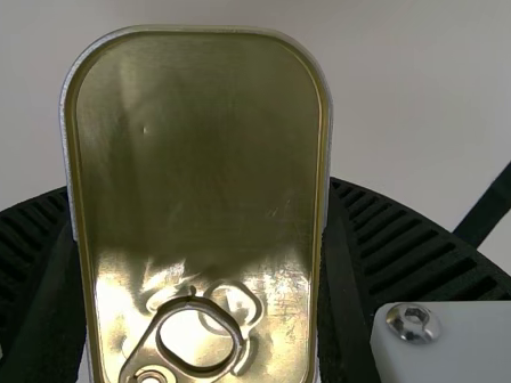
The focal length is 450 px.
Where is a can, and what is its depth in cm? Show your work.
Location: (197, 127)
Edge pixels: (73, 229), (322, 229)
Span in the image = 322 − 73 = 249 px
Real span ≈ 5.3 cm
Distance from the camera = focal length × real span / span in the image = 450 × 5.3 / 249 = 9.6 cm
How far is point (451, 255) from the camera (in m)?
0.083
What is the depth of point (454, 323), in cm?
6.3
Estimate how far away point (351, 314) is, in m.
0.073
